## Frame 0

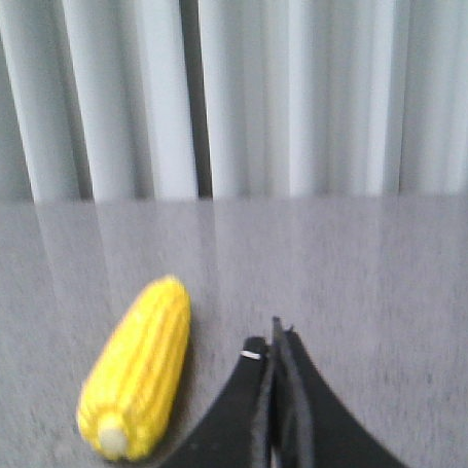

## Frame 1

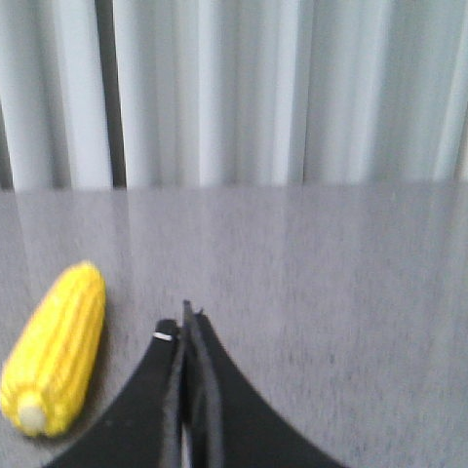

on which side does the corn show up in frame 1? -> Left
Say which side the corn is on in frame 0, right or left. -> Left
